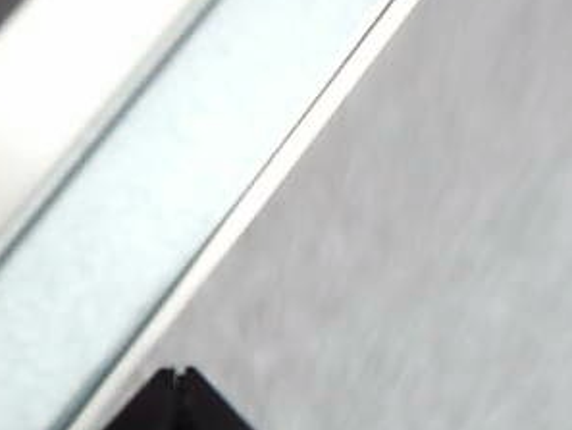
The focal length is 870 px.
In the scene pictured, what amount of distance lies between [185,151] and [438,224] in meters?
0.13

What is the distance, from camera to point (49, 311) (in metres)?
0.11

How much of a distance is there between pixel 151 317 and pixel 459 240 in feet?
0.45

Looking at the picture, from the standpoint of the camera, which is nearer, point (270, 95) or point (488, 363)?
point (270, 95)

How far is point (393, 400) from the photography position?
0.734 ft

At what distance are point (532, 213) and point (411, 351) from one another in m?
0.05

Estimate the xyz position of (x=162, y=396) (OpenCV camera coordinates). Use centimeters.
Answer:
(-1.7, 2.5, 11.7)

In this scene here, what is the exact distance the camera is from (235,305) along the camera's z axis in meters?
0.21

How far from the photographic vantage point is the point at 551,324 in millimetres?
242

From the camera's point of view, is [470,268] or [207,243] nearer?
[207,243]

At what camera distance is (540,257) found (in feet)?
0.80

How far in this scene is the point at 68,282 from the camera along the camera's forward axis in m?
0.11

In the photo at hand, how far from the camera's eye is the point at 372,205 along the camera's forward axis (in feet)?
0.75

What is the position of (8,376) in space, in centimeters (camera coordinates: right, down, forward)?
(-3.4, 2.0, 10.6)

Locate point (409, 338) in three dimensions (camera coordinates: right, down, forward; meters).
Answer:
(0.031, 0.031, 0.227)

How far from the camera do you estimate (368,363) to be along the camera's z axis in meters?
0.22

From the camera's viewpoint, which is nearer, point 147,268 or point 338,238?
point 147,268

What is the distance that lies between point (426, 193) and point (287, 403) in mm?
66

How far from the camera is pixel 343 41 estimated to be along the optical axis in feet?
0.40

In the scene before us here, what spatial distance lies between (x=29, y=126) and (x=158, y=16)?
0.89 inches

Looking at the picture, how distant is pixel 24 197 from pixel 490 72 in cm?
16.5
